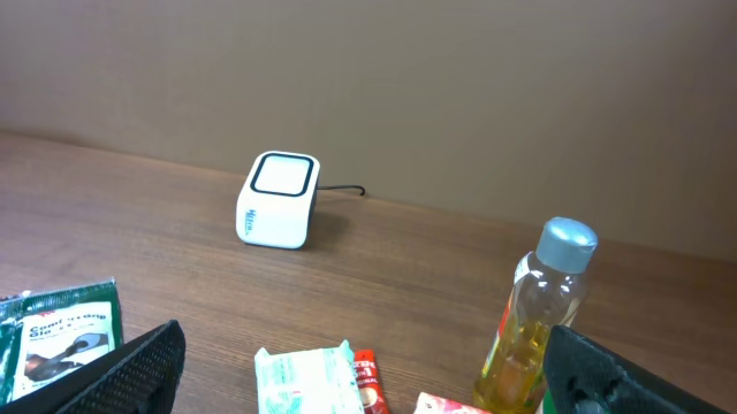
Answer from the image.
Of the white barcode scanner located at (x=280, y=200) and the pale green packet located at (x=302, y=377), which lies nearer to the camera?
the pale green packet

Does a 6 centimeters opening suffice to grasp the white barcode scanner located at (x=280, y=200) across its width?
no

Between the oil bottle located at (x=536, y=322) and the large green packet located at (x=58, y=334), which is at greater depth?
the large green packet

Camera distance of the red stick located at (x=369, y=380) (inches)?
11.7 inches

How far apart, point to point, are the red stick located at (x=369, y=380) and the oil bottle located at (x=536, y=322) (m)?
0.137 meters

